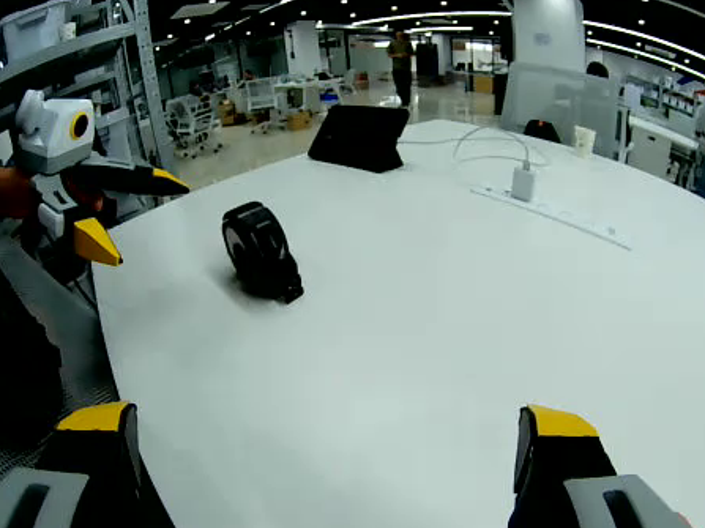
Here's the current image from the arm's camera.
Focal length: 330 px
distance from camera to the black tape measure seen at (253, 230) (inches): 13
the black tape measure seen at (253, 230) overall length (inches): 4
